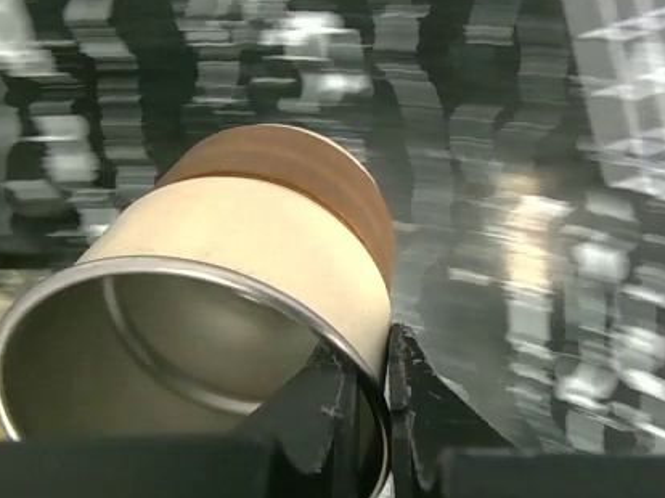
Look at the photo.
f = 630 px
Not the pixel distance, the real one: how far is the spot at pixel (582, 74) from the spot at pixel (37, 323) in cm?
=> 29.8 centimeters
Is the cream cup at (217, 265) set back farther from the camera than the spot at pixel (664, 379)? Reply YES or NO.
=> NO
